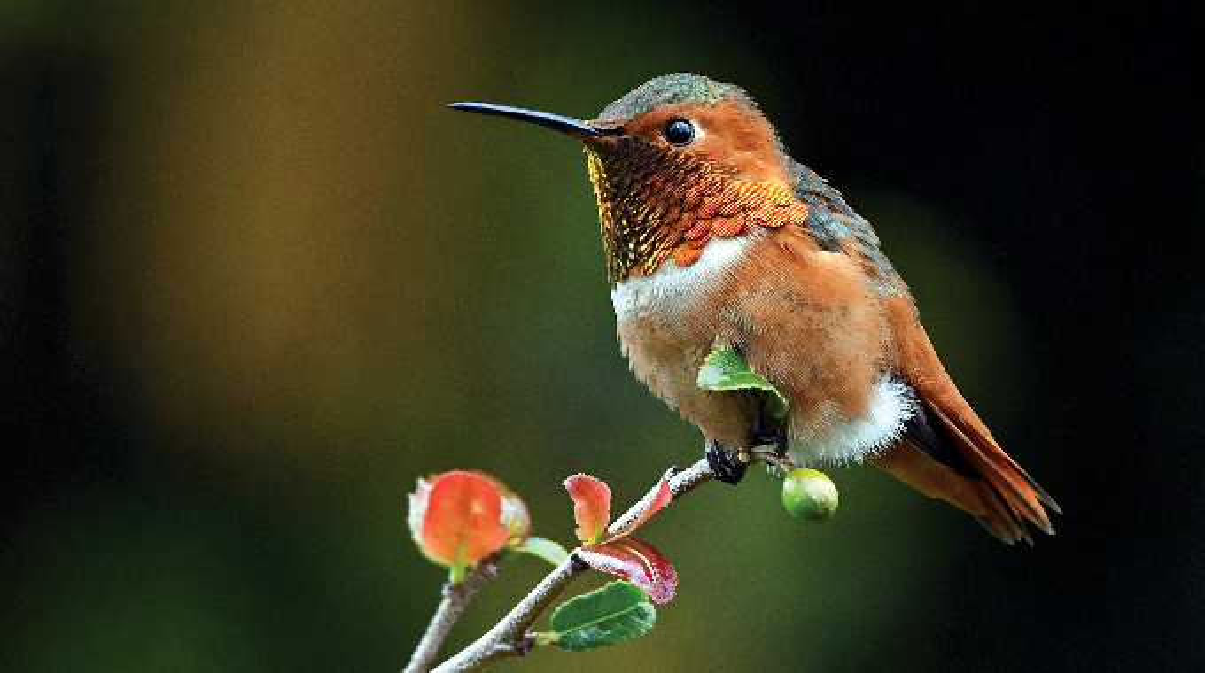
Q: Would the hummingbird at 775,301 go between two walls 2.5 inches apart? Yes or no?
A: Yes
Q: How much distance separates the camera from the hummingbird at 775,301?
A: Around 7.5 inches
